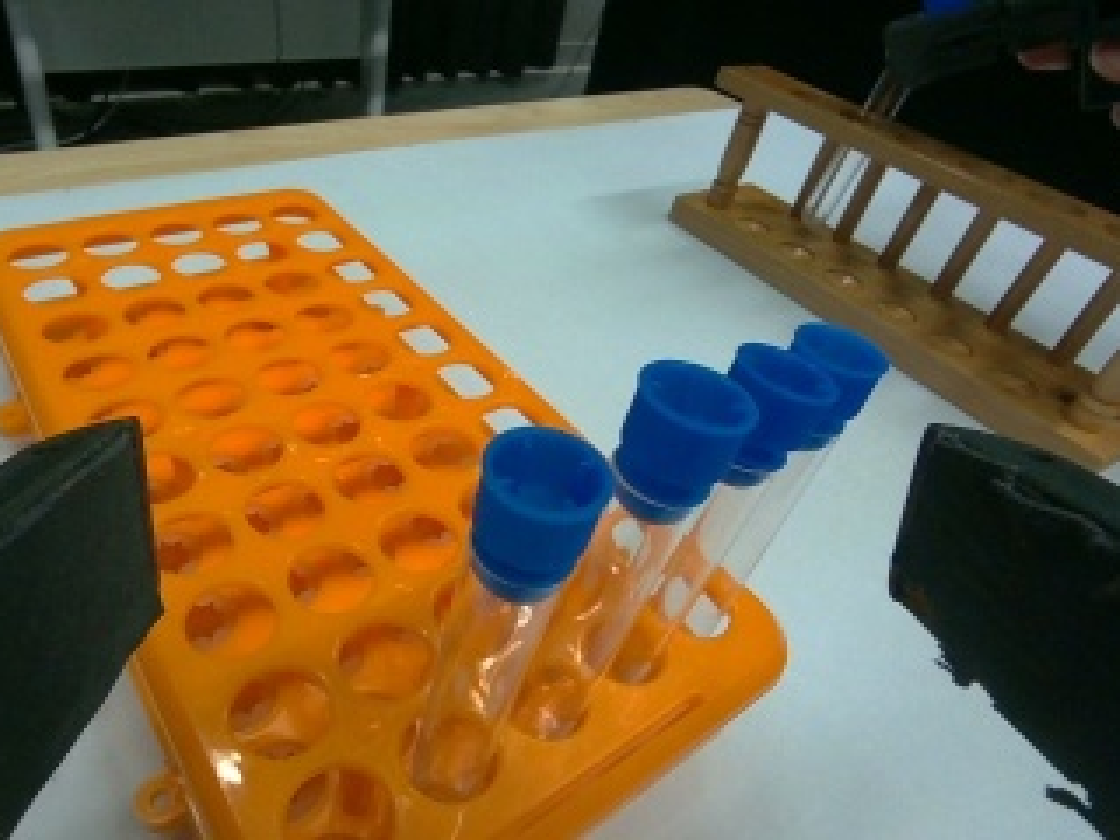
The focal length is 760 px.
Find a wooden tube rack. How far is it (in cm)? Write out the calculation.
Location: (1016, 379)
Opposite edges: (895, 361), (980, 161)
Apparent size = sqrt((980 - 895)^2 + (361 - 161)^2) = 217 px
True size: about 9.0 cm
Depth = focal length * true size / apparent size = 760 * 9.0 / 217 = 31.5 cm
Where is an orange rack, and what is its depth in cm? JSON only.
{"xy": [218, 320], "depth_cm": 23.1}
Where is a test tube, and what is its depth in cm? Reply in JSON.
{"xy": [666, 428], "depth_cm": 8.9}
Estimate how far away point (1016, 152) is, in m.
0.904
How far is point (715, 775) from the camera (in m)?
0.192
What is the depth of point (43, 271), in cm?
23.7
